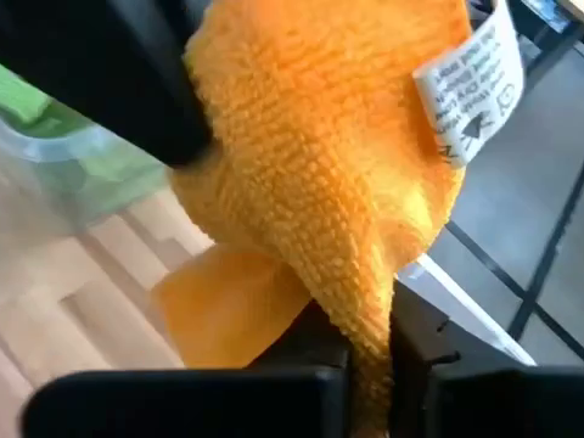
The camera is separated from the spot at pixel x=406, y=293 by 87 millimeters.
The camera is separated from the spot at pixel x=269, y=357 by 62 millimeters.
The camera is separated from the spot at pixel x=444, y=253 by 1782 millimeters.
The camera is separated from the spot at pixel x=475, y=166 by 2251 millimeters.
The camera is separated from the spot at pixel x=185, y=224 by 426 millimeters.
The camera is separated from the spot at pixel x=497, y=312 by 1703 millimeters.
